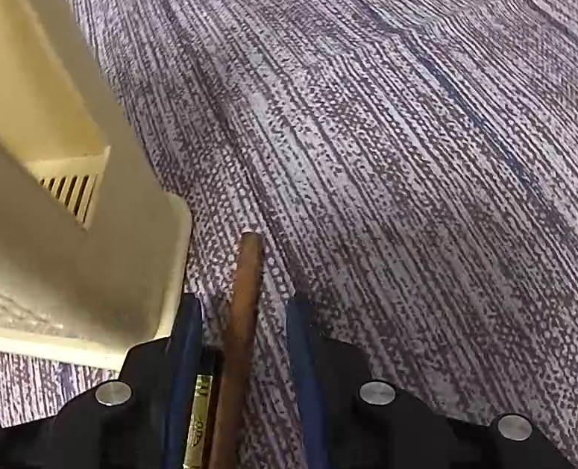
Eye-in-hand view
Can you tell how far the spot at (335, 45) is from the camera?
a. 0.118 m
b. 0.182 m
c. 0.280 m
b. 0.182 m
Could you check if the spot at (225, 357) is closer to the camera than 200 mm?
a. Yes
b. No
a. Yes
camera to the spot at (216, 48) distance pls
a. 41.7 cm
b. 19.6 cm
b. 19.6 cm
